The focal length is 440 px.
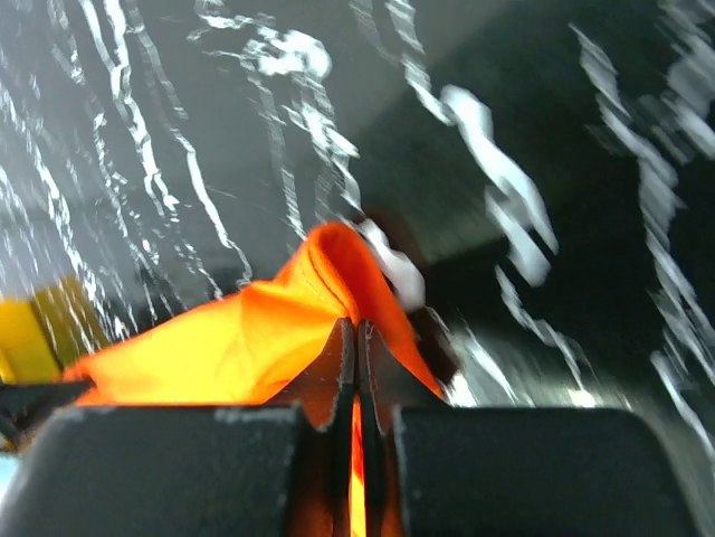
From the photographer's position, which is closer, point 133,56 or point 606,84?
point 606,84

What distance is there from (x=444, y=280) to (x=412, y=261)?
1.3 centimetres

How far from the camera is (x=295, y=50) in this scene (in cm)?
14.9

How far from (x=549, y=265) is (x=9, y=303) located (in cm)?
72.3

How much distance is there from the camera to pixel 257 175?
184 mm

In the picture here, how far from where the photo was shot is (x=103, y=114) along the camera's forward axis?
0.263 meters

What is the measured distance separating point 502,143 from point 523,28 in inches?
1.04

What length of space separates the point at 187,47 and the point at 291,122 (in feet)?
0.229

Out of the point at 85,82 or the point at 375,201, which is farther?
the point at 85,82

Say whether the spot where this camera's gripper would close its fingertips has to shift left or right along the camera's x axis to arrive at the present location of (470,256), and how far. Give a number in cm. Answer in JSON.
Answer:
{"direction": "right", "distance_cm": 3.4}

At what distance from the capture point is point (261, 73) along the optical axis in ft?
0.533

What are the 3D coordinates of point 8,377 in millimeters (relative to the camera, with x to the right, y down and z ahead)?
(-466, 137, 570)

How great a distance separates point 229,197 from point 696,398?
184mm

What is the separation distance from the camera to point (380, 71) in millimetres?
130

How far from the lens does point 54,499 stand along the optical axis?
3.0 centimetres

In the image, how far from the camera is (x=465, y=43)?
0.111m

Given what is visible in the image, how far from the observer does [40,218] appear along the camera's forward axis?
430 millimetres

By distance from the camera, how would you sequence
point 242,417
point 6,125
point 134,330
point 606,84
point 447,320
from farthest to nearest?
point 6,125 > point 134,330 > point 447,320 > point 606,84 > point 242,417

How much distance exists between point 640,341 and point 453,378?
2.38 inches

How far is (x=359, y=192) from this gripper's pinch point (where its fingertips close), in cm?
4.7

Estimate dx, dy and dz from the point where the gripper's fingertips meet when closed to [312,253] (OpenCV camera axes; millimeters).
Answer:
(-16, -26, 8)

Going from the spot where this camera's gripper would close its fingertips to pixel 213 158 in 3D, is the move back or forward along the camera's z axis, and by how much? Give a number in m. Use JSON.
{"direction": "forward", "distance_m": 0.051}

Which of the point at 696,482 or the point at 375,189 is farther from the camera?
the point at 375,189

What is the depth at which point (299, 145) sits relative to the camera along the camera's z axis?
0.162m

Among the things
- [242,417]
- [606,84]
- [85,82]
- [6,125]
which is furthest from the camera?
[6,125]

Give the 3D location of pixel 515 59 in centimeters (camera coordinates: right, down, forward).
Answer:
(3.7, -5.1, 10.5)

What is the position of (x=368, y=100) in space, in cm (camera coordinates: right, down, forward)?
(0.2, -5.4, 13.6)
